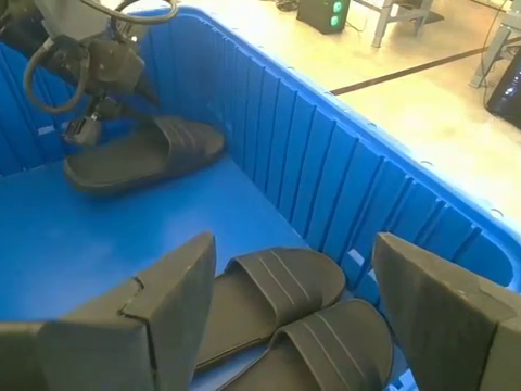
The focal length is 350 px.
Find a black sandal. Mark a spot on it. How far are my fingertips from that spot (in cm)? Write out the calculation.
Where the fingertips would meet: pixel (301, 253), depth ≈ 10.9 cm
Black sandal: pixel (148, 153), depth ≈ 53.3 cm
Forward = object depth - fingertip depth = 53.3 - 10.9 = 42.4 cm
Right of the fingertips ≈ -19.3 cm
Down from the fingertips ≈ -7.9 cm
Total distance = sqrt(forward^2 + right^2 + down^2) = sqrt(42.4^2 + (-19.3)^2 + (-7.9)^2) = 47.3 cm
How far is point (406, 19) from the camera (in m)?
3.334
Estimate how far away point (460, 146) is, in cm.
219.7
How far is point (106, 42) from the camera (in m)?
0.381
